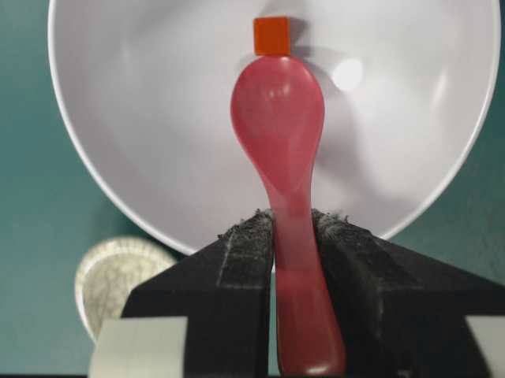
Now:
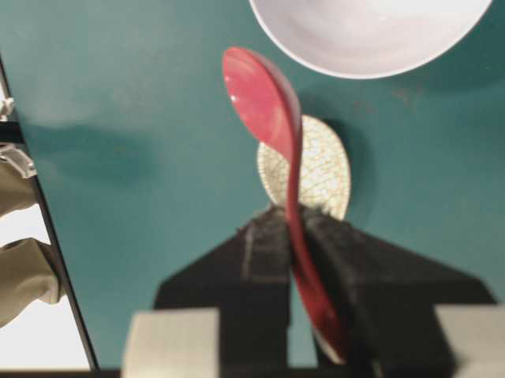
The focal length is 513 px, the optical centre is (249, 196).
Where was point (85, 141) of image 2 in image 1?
out of view
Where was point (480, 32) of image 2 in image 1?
hidden
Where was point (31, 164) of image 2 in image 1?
out of view
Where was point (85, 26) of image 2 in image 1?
out of view
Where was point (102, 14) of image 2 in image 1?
out of view
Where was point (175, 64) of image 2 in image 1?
out of view
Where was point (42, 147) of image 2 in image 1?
out of view
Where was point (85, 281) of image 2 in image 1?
out of view
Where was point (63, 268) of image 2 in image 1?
out of view
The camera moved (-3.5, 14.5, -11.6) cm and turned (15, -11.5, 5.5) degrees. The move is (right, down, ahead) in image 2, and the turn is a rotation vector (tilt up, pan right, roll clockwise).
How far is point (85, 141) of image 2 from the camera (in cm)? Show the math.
Same point in image 1: out of view, so can't triangulate
Depth ≈ 43.8 cm
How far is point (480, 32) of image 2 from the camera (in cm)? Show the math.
Same point in image 1: hidden, so can't triangulate
Depth ≈ 33.9 cm
